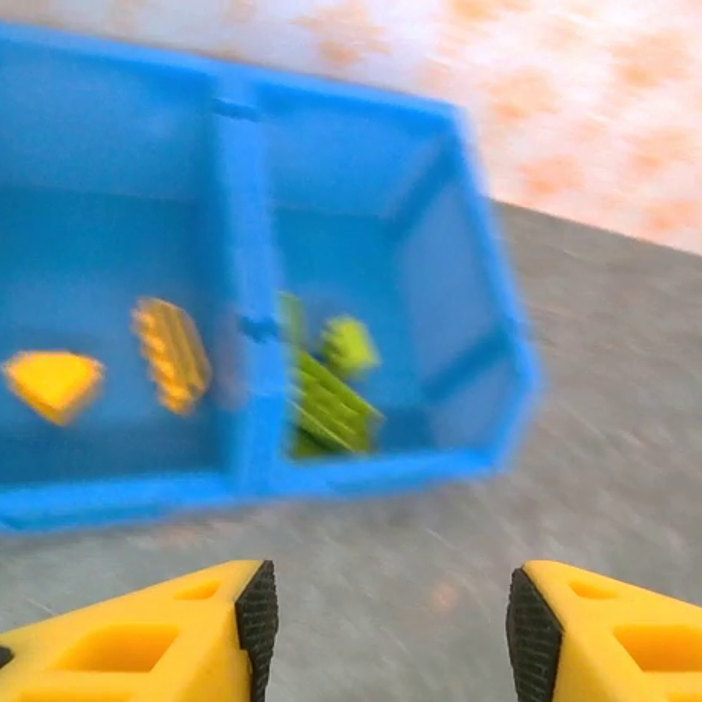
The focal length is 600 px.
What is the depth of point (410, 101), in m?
0.390
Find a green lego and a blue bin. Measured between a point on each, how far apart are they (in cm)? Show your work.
Green lego: pixel (351, 354), depth ≈ 38.2 cm
Blue bin: pixel (86, 174), depth ≈ 38.2 cm
Difference across the image ≈ 20.6 cm
Depth difference = 38.2 − 38.2 = 0.0 cm
Total distance = √(difference across the image² + depth difference²) = √(20.6² + 0.0²) = 20.6 cm
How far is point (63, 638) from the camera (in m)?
0.065
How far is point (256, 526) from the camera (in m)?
0.352
